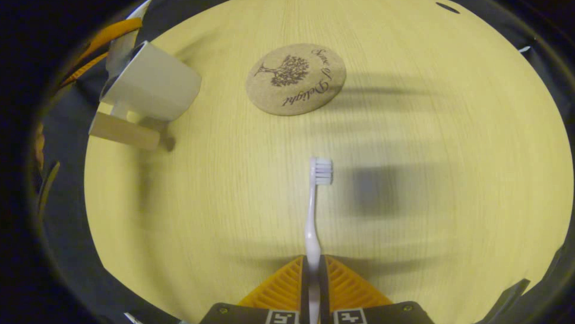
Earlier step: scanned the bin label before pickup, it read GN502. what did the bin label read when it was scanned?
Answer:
GN502
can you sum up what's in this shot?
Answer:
A gripper with orange fingers holds a white toothbrush over a pale yellow round table, with a white cup and a round brown coaster further back.
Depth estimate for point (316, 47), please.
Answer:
14.0cm
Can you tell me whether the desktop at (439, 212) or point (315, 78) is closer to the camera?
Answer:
the desktop at (439, 212)
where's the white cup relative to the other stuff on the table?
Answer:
It's to the left of the round printed disc, on the tabletop.
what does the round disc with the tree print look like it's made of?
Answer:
cork, by the look of it
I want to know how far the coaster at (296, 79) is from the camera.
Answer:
13.4cm
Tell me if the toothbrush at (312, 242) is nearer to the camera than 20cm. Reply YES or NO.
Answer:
YES
